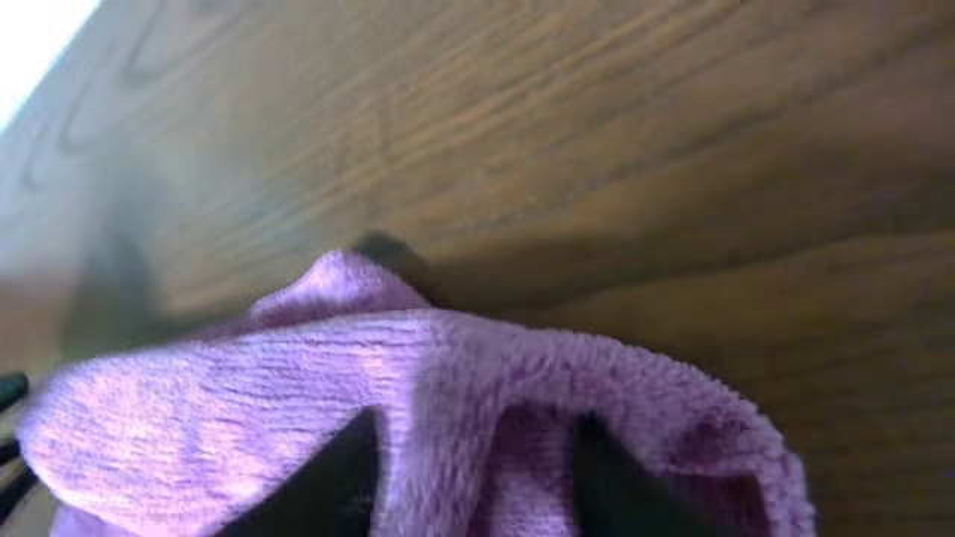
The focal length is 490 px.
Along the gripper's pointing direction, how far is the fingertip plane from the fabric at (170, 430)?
roughly 6.0 centimeters
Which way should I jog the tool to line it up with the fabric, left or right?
left
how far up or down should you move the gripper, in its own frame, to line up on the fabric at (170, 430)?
down 5.4 centimeters
